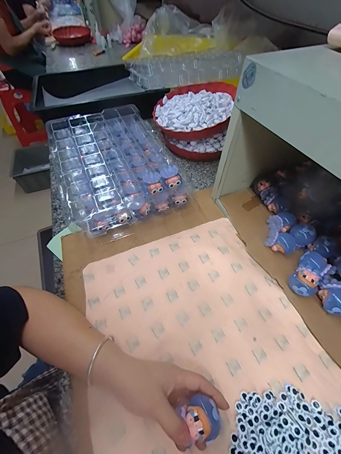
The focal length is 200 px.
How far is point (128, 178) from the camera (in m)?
0.47
